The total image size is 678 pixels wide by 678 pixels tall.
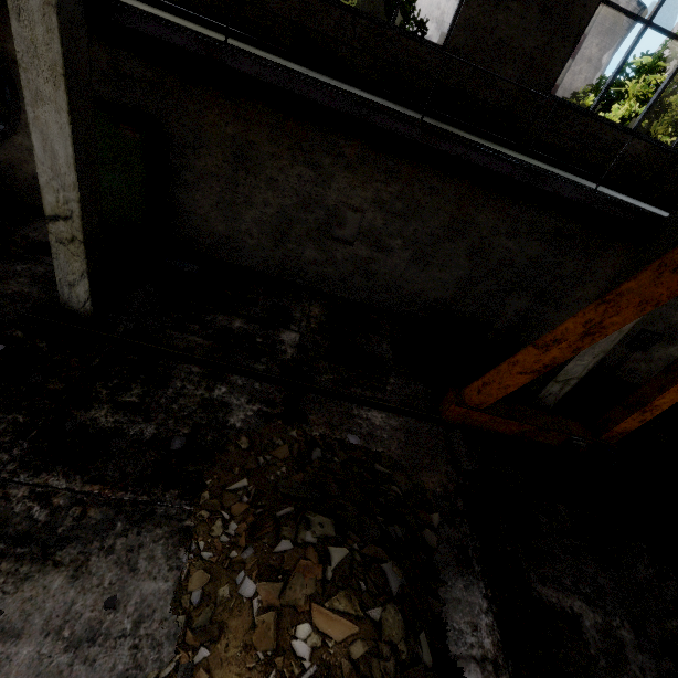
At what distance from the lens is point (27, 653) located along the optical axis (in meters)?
2.78

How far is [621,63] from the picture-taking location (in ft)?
19.4

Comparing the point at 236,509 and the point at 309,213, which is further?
the point at 309,213

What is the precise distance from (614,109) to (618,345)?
1044 centimetres

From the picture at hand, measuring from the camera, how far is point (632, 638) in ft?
14.4

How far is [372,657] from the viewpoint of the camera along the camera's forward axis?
9.78ft

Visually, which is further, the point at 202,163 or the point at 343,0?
the point at 343,0

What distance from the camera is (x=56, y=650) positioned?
2842mm

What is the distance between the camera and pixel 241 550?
367 centimetres

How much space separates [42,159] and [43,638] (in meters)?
4.90

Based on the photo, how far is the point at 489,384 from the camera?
5463 millimetres

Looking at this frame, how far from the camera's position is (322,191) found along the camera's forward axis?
7212 millimetres

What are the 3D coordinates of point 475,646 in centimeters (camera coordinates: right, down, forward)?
(145, 327, 379)

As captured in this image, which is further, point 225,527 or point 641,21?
point 641,21

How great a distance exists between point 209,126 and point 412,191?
161 inches

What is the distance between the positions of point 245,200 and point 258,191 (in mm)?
351

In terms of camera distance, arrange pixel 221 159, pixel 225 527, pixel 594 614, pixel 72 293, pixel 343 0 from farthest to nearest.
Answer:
pixel 343 0
pixel 221 159
pixel 72 293
pixel 594 614
pixel 225 527

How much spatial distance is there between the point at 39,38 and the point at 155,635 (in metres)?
5.80

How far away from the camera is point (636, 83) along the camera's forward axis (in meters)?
12.3

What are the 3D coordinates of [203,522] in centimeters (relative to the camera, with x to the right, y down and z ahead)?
(-148, 200, 387)

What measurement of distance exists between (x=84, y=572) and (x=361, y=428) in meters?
3.65

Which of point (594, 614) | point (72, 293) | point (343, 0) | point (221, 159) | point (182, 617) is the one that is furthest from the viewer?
point (343, 0)

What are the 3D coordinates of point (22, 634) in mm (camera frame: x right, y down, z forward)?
(-2538, 2366, 2851)
